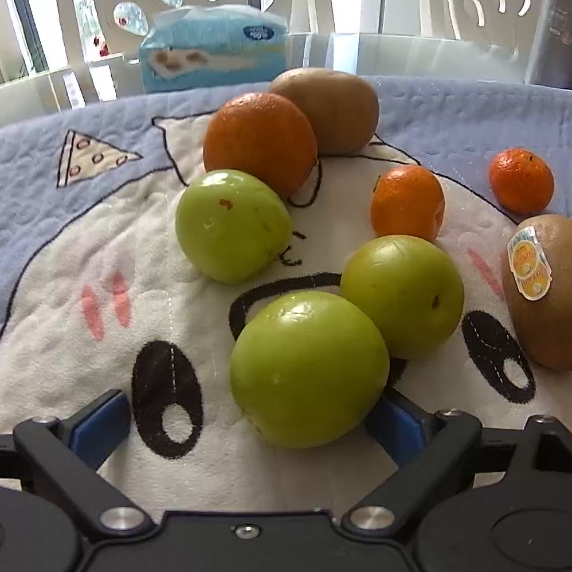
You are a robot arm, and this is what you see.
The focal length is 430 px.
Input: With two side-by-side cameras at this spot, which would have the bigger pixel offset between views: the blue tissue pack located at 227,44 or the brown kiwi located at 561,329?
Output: the brown kiwi
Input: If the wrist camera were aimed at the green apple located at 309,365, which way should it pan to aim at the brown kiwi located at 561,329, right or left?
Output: right
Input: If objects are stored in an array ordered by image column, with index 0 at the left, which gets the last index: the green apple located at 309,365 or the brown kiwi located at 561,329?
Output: the brown kiwi
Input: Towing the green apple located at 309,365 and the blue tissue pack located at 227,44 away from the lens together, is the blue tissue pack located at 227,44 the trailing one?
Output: no
